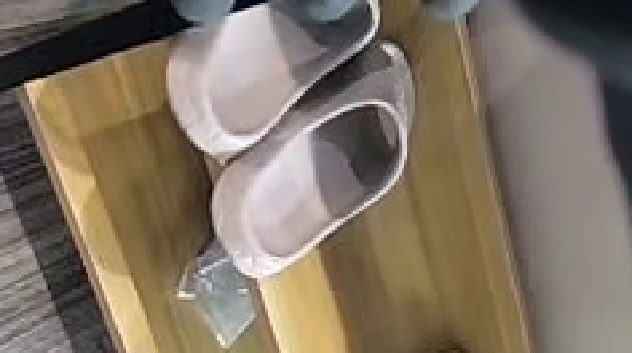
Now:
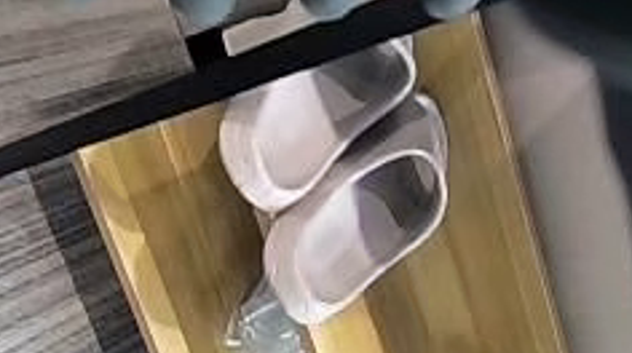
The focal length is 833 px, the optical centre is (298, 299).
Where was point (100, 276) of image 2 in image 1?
[49, 221]
